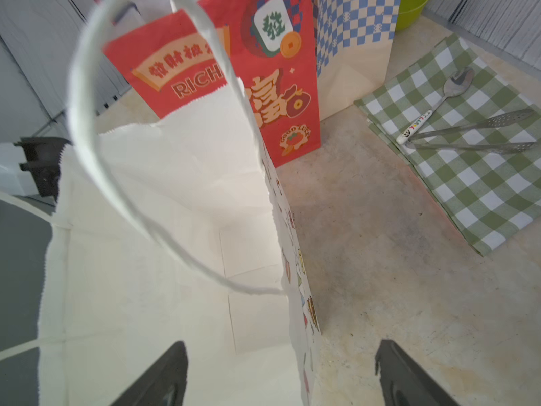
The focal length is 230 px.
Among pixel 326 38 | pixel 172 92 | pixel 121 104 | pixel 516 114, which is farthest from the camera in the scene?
pixel 121 104

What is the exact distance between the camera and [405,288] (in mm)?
326

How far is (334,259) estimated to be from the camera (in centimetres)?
36.6

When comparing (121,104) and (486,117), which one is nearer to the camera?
(486,117)

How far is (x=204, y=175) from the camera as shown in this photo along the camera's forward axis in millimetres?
271

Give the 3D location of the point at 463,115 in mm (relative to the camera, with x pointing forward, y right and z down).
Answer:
(378, 335, -141)

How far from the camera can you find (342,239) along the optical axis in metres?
0.374

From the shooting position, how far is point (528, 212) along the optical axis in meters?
0.304

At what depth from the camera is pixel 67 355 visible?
0.157 metres

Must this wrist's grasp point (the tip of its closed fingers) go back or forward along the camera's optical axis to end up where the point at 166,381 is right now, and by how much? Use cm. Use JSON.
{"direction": "back", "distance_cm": 1.7}

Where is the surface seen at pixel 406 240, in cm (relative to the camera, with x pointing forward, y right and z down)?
(34.7, 21.9, 5.7)

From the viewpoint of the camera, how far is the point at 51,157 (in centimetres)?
39.4

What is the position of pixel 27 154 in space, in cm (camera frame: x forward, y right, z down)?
(38.0, -37.2, -6.9)

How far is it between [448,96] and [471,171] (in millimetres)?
137

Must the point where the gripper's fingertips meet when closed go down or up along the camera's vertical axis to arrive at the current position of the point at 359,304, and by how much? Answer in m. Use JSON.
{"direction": "down", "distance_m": 0.091}

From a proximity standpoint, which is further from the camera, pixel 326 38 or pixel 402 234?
pixel 402 234

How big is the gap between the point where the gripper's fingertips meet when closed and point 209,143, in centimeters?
18.2

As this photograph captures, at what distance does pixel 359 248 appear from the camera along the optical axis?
361 millimetres

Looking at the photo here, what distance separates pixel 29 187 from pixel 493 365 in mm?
716

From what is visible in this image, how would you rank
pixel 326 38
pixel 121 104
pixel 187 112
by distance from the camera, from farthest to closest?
pixel 121 104, pixel 326 38, pixel 187 112

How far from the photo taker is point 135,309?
0.704 ft

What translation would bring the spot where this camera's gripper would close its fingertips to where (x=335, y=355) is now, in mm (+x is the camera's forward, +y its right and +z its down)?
(231, 91, 158)

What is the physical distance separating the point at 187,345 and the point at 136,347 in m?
0.065

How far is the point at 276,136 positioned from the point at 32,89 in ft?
1.883

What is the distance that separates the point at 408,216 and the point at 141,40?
406mm

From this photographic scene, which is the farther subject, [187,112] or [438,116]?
[438,116]

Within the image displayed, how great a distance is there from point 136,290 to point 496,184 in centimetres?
50.5
